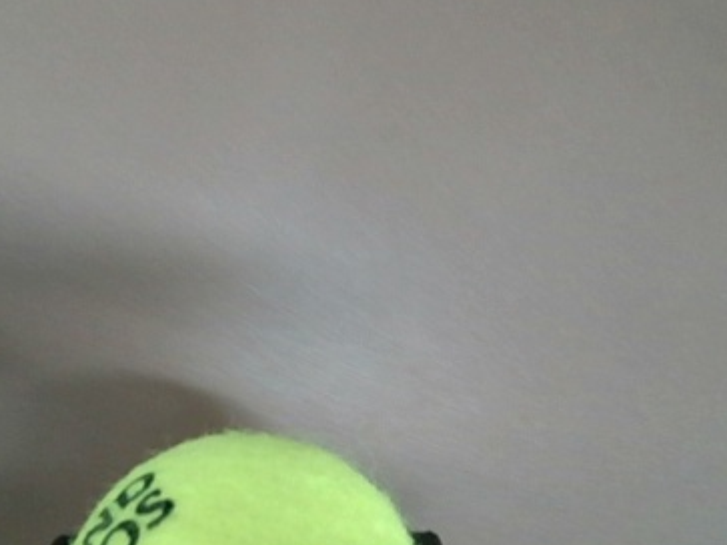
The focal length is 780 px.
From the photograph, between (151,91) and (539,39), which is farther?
(539,39)

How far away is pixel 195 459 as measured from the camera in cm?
13.3

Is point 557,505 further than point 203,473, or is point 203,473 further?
point 557,505

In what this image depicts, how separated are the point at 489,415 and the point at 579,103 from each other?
0.317 feet

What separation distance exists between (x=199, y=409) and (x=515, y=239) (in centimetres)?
10.3

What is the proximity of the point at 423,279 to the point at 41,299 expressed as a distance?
104mm

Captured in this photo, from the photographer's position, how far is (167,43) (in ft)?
0.677

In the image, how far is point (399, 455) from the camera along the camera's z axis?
21.9cm

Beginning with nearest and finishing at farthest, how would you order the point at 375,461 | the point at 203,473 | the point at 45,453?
1. the point at 203,473
2. the point at 45,453
3. the point at 375,461

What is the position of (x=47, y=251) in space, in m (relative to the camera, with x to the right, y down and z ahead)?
(-0.083, -0.005, 0.196)

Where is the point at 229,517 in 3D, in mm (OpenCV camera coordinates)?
(-21, 39, 120)

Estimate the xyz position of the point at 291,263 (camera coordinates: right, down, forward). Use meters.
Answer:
(-0.020, -0.002, 0.213)

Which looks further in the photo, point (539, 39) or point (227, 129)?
point (539, 39)

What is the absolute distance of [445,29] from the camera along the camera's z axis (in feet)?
0.746

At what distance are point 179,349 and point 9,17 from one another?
98 millimetres

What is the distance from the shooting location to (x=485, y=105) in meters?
0.230

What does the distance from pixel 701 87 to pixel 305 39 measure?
125mm

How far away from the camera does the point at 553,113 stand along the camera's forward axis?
23.5cm

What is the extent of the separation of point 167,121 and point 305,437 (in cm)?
9.4

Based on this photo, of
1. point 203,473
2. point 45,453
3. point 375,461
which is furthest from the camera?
point 375,461

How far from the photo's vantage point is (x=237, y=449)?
0.136 metres

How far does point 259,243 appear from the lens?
211 mm

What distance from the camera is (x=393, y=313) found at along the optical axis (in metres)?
0.220
